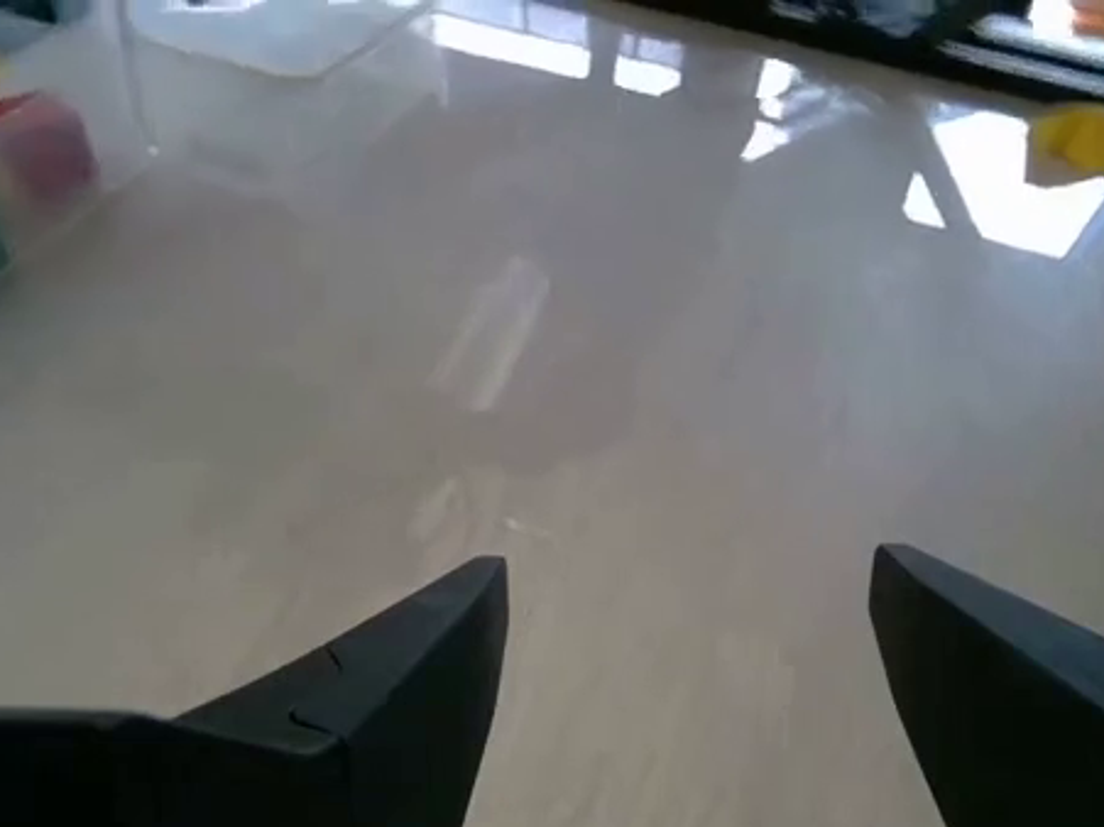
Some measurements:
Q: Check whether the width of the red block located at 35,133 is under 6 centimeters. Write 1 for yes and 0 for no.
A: 1
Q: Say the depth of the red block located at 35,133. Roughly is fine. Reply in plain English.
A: The z-distance from the camera to the red block located at 35,133 is 0.32 meters.
